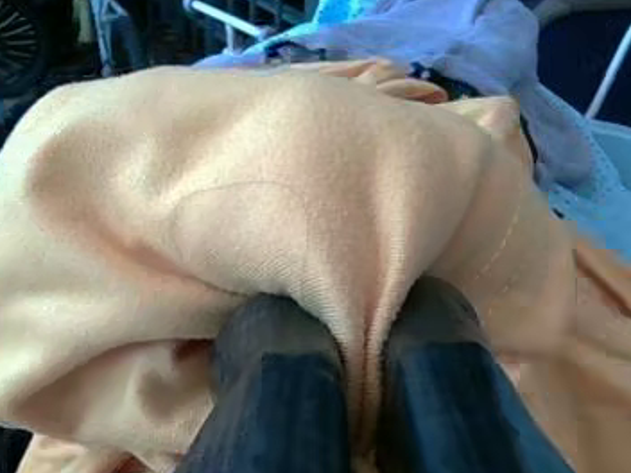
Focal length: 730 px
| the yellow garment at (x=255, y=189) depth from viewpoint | 9 cm |
